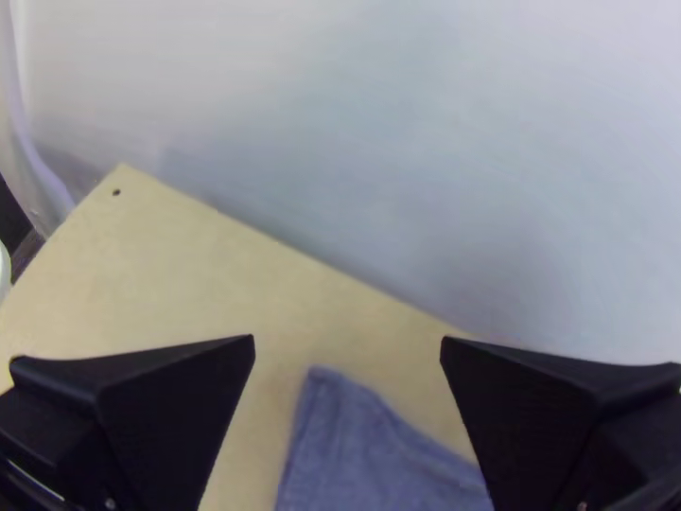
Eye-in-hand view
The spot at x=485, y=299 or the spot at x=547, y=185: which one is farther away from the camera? The spot at x=485, y=299.
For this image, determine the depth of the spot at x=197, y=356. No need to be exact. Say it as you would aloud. Seven centimetres.
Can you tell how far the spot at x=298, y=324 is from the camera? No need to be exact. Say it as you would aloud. Nineteen centimetres.
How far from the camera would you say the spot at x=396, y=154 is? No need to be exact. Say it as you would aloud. Twenty-three centimetres.
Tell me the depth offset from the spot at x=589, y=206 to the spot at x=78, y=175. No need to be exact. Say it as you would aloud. Twenty-two centimetres.
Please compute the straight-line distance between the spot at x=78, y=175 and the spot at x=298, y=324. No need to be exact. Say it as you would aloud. Fifty centimetres.
